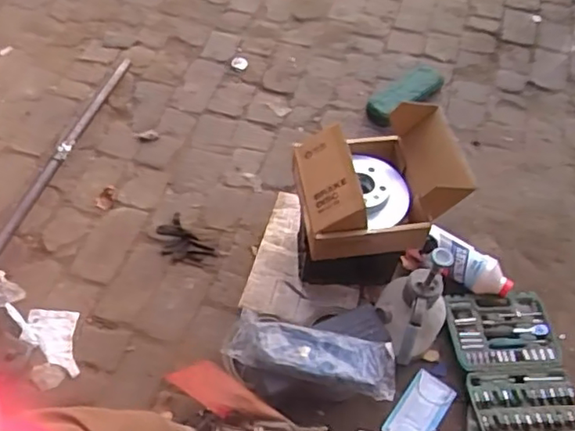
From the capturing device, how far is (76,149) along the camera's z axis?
1632 millimetres

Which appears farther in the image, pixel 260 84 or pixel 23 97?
pixel 260 84

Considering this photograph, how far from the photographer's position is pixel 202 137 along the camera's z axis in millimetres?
1729

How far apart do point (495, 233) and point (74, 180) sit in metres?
1.125

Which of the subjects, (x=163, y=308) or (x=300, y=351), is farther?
(x=163, y=308)

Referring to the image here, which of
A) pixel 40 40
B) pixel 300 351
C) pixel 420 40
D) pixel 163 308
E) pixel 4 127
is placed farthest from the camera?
pixel 420 40

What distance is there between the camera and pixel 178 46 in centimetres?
190.2

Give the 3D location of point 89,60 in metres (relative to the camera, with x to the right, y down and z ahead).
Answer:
(-0.612, -0.479, 1.834)

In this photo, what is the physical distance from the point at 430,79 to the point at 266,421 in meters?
1.536

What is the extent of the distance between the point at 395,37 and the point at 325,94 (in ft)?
1.326

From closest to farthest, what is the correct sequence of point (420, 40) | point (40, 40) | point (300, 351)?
point (300, 351)
point (40, 40)
point (420, 40)

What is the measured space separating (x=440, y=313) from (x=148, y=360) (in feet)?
2.101

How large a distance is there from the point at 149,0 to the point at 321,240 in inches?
48.74

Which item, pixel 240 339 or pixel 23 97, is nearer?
pixel 240 339

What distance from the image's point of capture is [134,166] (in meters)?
1.626

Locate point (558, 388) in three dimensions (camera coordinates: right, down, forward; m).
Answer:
(0.590, 0.376, 1.302)

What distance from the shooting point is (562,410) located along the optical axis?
1.264 m

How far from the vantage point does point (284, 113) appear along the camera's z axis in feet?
5.948

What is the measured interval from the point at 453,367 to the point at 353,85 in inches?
38.03

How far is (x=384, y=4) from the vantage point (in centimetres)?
226.3

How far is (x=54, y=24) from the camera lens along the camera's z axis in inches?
73.84

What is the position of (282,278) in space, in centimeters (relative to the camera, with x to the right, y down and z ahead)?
(-1.4, 15.7, 147.2)

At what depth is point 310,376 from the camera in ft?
3.695
